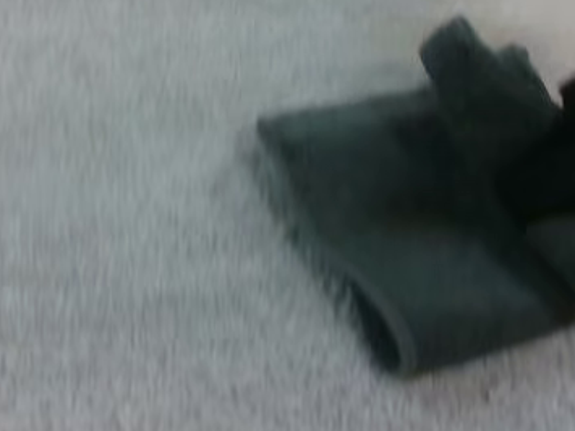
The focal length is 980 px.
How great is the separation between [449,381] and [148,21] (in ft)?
0.657

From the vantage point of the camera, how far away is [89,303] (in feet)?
1.142

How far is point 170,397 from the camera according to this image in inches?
13.27

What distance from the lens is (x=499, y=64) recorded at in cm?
43.7

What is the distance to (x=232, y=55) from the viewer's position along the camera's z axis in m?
0.442

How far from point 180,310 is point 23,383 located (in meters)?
0.061

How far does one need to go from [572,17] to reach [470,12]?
75 millimetres

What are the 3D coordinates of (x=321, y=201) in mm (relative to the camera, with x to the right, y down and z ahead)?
(14, -6, 404)

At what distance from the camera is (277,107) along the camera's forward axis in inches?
17.16

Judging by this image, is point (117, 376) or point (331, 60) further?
point (331, 60)

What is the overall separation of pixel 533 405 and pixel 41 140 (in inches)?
8.58

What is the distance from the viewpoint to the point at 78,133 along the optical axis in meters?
0.389

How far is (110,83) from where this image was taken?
0.408m

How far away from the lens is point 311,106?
0.440 meters

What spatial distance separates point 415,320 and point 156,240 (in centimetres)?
10.3

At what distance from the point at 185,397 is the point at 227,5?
0.199 m

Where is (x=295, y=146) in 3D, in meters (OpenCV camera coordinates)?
(0.003, -0.029, 0.414)

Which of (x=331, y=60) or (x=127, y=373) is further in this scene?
(x=331, y=60)

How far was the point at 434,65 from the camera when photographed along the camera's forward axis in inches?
17.71

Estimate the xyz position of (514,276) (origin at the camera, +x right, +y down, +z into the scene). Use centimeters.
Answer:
(9.5, 2.6, 41.1)
